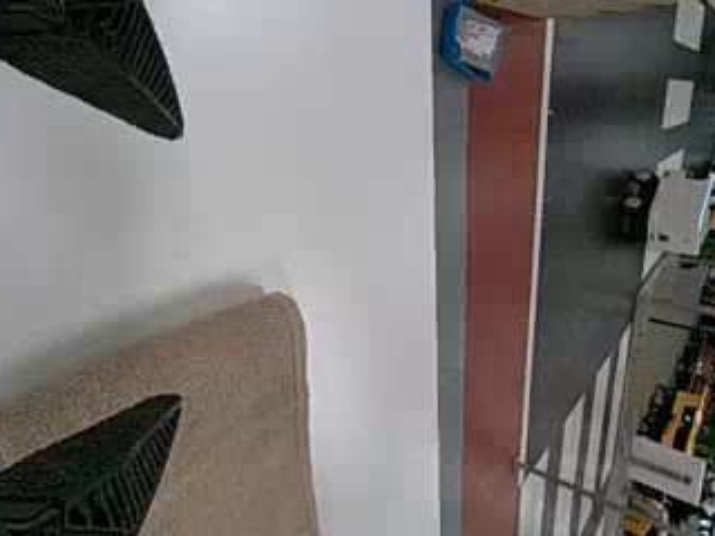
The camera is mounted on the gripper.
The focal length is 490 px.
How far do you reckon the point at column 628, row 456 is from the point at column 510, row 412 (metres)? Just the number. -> 4.55
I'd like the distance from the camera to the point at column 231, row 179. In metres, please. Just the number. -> 0.30
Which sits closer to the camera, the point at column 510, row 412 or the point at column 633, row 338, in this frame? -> point at column 510, row 412
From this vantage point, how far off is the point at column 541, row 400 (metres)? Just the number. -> 3.46
